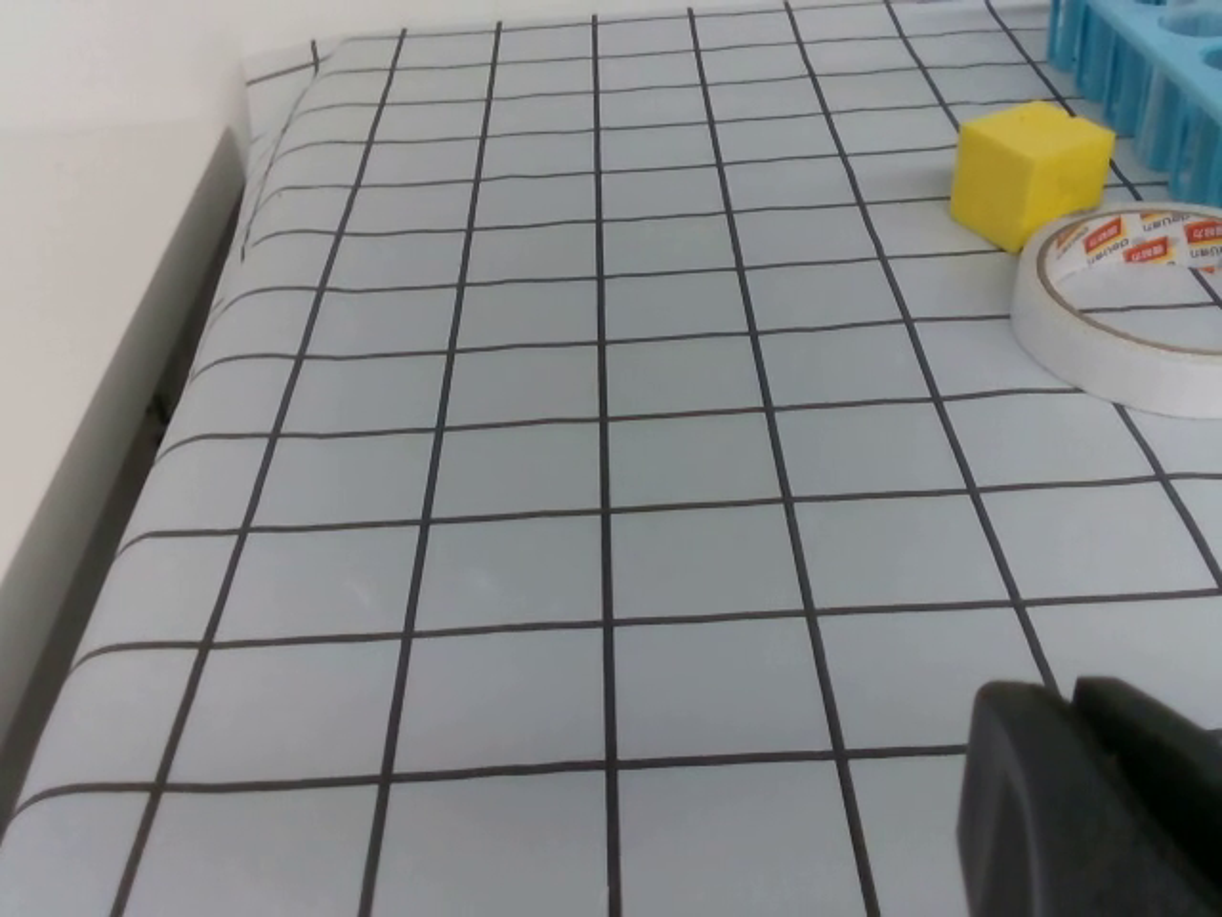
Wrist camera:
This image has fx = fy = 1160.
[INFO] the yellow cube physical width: 4.9 cm
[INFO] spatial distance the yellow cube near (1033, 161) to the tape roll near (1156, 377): 9.3 cm
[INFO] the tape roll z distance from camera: 33.0 cm
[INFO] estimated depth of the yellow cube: 38.4 cm
